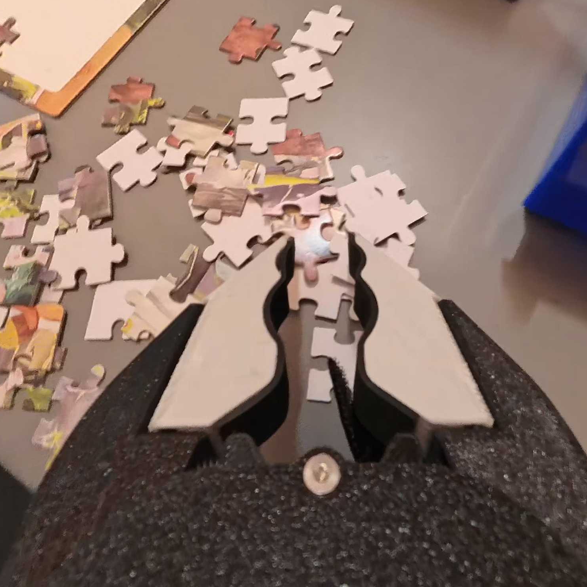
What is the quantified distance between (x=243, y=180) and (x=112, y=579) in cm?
17.5

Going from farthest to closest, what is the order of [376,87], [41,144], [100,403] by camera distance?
[41,144] > [376,87] > [100,403]

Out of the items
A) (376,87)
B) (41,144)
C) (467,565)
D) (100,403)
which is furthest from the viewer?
(41,144)

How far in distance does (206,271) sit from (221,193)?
4.7 centimetres

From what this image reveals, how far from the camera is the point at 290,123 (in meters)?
0.20

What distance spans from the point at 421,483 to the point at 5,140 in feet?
0.97

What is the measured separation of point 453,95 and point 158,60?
8.05 inches

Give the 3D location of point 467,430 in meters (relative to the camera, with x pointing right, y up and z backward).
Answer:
(0.034, -0.026, -0.061)

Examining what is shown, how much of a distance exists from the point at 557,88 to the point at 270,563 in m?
0.26

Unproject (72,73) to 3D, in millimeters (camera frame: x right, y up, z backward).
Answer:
(-156, 159, -234)

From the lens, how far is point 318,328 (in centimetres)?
16.1

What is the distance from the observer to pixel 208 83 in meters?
0.21

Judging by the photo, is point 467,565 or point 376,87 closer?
point 467,565

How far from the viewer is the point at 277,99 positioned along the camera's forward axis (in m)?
0.20

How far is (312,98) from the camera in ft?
0.64

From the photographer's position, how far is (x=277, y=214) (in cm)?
17.9

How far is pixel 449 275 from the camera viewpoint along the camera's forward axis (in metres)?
0.16

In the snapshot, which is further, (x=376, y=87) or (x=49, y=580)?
(x=376, y=87)

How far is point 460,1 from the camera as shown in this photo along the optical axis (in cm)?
19.7

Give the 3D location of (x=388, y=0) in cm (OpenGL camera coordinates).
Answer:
(6.8, 21.1, -20.7)

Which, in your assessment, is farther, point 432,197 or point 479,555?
point 432,197

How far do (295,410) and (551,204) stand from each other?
147 mm

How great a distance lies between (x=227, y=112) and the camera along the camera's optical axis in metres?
0.20
